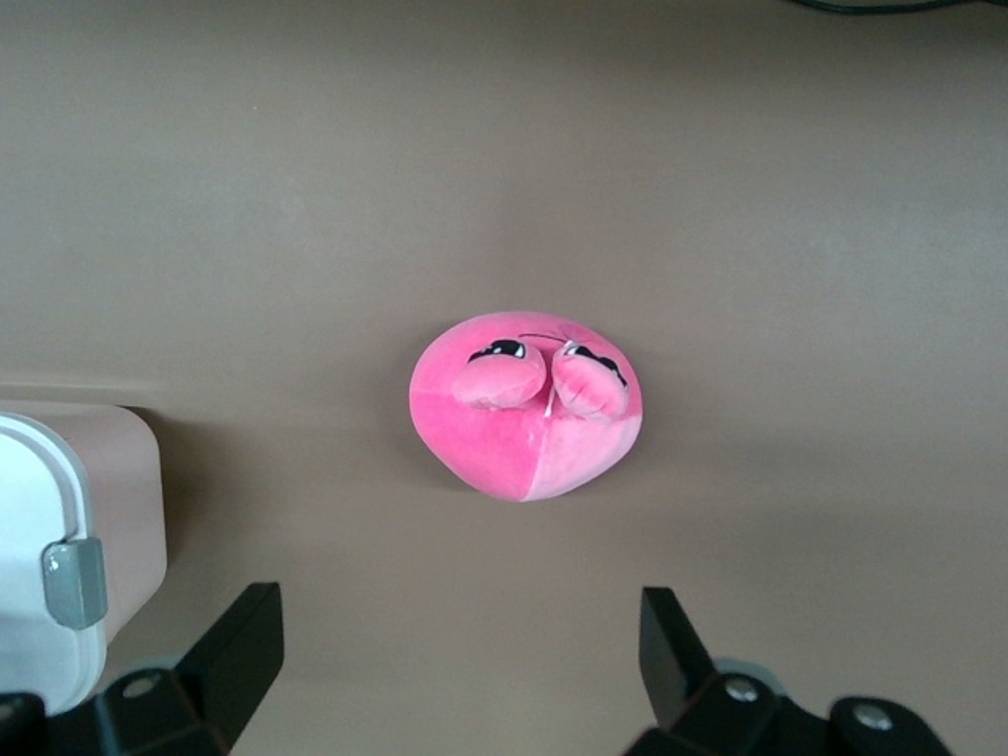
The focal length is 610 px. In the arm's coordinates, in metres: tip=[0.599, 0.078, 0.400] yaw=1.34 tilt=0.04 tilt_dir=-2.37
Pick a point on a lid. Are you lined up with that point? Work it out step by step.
Lid: at (54, 605)
Going straight down, the gripper lands at: (502, 433)
Offset right in the picture: about -0.319 m
Offset up in the picture: about -0.121 m
Picture right, in the arm's axes = (cos(yaw), sin(yaw)) = (cos(1.34), sin(1.34)) = (0.229, 0.973)
Picture up, in the arm's axes = (-sin(yaw), cos(yaw)) = (-0.973, 0.229)
Move = offset right * picture right + offset up * picture up = -0.319 * (0.229, 0.973) + (-0.121) * (-0.973, 0.229) = (0.045, -0.338) m
Target = tip + move = (0.599, 0.078) + (0.045, -0.338) = (0.644, -0.260) m
Distance to move = sqrt(0.045^2 + (-0.338)^2) = 0.341 m
Lined up (within 0.02 m)? 0.341 >= 0.02, so no
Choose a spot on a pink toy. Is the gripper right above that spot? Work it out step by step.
Pink toy: at (523, 400)
Going straight down, the gripper lands at: (502, 433)
Offset right in the picture: about 0.015 m
Offset up in the picture: about 0.027 m
Picture right, in the arm's axes = (cos(yaw), sin(yaw)) = (cos(1.34), sin(1.34)) = (0.229, 0.973)
Picture up, in the arm's axes = (-sin(yaw), cos(yaw)) = (-0.973, 0.229)
Move = offset right * picture right + offset up * picture up = 0.015 * (0.229, 0.973) + 0.027 * (-0.973, 0.229) = (-0.023, 0.021) m
Target = tip + move = (0.599, 0.078) + (-0.023, 0.021) = (0.576, 0.099) m
Distance to move = sqrt((-0.023)^2 + 0.021^2) = 0.031 m
Lined up (within 0.02 m)? 0.031 >= 0.02, so no
